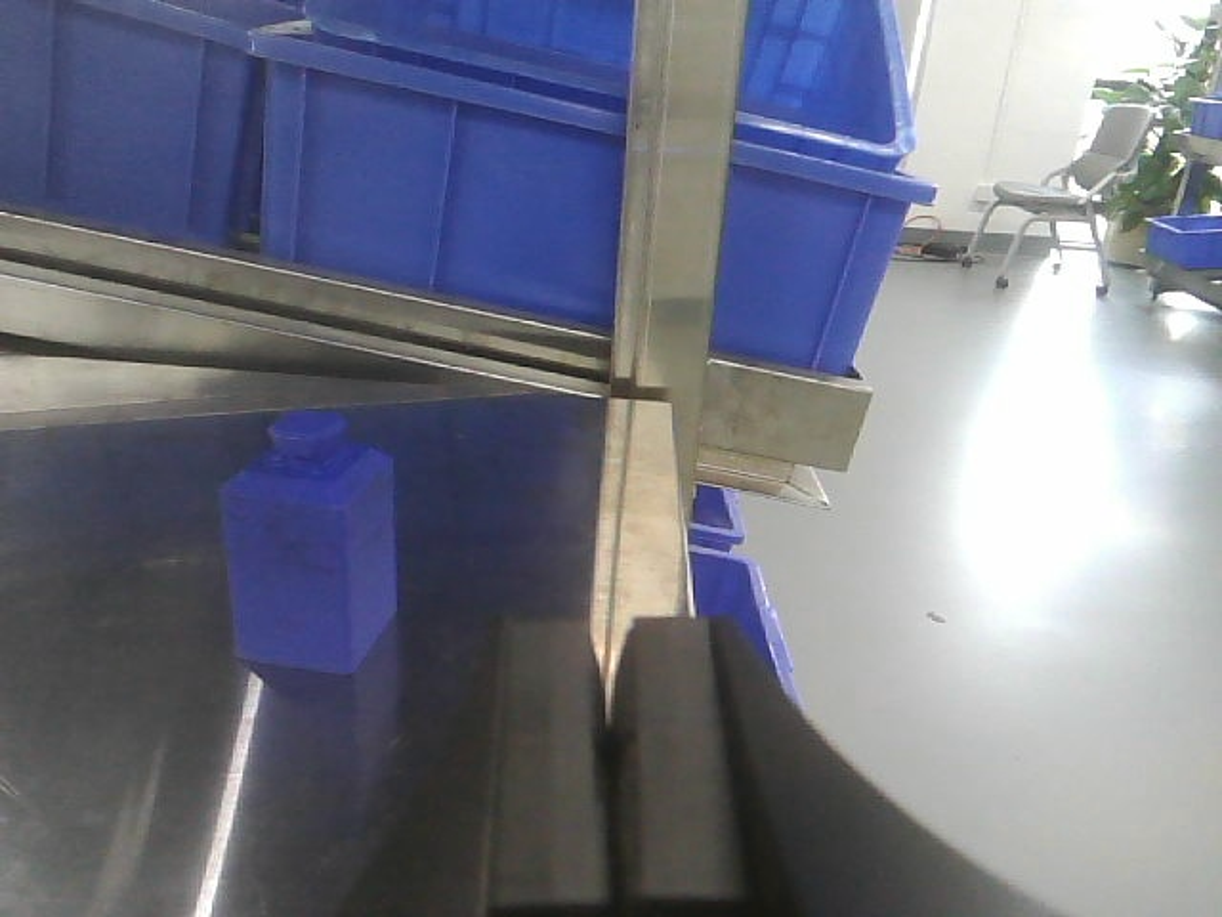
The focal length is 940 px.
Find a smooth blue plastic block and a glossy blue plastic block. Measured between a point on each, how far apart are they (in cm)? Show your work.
Smooth blue plastic block: at (308, 511), depth ~ 31.2 cm
Glossy blue plastic block: at (728, 581), depth ~ 124.0 cm
Difference across the image ~ 31.5 cm
Depth difference = 124.0 - 31.2 = 92.8 cm
Straight-line distance = sqrt(difference across the image**2 + depth difference**2) = sqrt(31.5**2 + 92.8**2) = 98.0 cm
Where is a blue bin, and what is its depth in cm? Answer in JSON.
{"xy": [128, 96], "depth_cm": 67.8}
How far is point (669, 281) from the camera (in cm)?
59.5
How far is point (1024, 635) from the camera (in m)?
1.698
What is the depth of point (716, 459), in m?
0.721
